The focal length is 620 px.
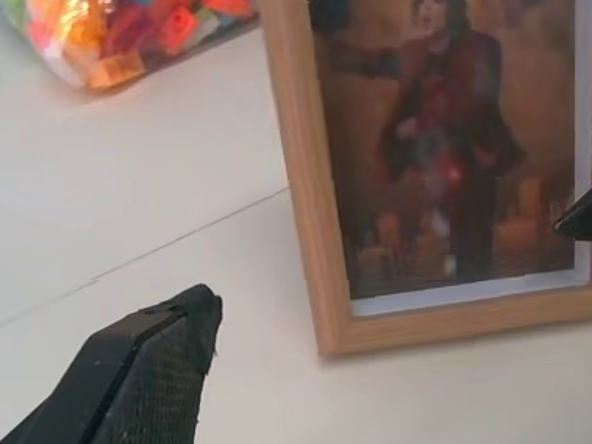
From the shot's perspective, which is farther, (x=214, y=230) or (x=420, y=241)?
(x=214, y=230)

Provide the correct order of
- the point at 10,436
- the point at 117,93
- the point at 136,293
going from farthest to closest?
the point at 117,93, the point at 136,293, the point at 10,436

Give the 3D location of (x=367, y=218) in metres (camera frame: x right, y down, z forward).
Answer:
(0.026, -0.001, 0.219)

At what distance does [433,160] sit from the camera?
21.3 centimetres

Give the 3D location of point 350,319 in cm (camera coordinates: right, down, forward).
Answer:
(2.0, 3.6, 22.6)

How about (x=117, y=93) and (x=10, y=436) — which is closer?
(x=10, y=436)

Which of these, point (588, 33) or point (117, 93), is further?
point (117, 93)

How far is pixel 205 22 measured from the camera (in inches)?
18.07

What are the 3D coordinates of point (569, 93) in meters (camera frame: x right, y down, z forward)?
(0.091, -0.044, 0.199)

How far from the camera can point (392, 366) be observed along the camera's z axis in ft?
0.739

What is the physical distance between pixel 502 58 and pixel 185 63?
0.296 meters

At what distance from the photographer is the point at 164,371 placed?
8.2 cm

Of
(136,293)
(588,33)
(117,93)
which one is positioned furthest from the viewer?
(117,93)

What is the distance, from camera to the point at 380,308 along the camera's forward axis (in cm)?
22.7

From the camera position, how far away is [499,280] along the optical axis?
0.739ft

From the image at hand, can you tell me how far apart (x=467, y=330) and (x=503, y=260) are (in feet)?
0.097

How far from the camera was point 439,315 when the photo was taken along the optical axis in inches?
8.82

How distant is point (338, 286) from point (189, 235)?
0.114 meters

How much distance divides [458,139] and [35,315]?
19.9 cm

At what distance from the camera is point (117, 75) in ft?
1.430

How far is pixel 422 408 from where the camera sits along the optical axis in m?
0.209

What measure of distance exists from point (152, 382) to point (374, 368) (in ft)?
0.522

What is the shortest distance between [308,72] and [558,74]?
0.272ft
